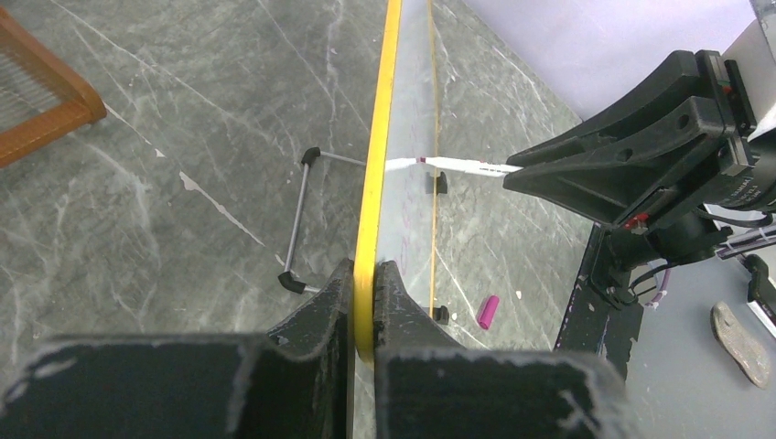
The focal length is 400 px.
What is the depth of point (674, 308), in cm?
62.7
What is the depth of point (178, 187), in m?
0.345
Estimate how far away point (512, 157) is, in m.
0.285
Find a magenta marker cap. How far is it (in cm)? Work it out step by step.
Position in the image: (491, 304)
Endpoints: (481, 328), (494, 295)
Apparent size = √((494 − 481)² + (328 − 295)²) = 35 px
Real size ≈ 4.3 cm
Depth = focal length × real size ÷ apparent size = 400 × 4.3 ÷ 35 = 49.1 cm
